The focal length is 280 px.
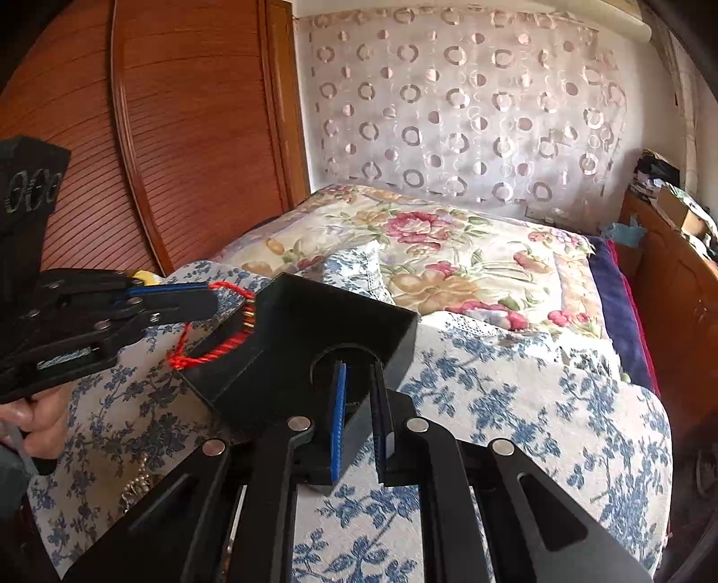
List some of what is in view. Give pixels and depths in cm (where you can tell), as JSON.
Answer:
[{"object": "blue-flowered cloth", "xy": [515, 403], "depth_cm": 17.8}, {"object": "black open jewelry box", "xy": [313, 323], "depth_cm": 24.0}, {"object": "wooden wardrobe", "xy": [157, 134], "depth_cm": 58.6}, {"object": "bracelet", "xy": [224, 332]}]

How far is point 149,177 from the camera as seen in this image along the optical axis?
0.62 metres

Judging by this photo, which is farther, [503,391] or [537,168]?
[537,168]

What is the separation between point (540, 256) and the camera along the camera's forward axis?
847 millimetres

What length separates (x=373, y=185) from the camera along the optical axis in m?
2.02

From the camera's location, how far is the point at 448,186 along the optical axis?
1.78 metres

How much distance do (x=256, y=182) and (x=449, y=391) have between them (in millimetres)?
1186

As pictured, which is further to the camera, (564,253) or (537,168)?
(537,168)

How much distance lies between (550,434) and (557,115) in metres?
1.92

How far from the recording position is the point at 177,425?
0.18 meters

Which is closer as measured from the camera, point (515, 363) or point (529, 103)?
point (515, 363)

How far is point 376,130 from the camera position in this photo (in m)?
1.72

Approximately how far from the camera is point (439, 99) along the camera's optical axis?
1.40 meters

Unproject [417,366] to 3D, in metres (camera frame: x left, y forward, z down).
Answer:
(-0.049, 0.218, 0.052)

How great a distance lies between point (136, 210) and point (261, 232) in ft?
1.55

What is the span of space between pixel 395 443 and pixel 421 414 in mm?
120

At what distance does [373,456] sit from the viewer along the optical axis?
0.16 metres

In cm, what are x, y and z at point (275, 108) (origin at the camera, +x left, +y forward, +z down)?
(37.6, 99.2, -88.5)
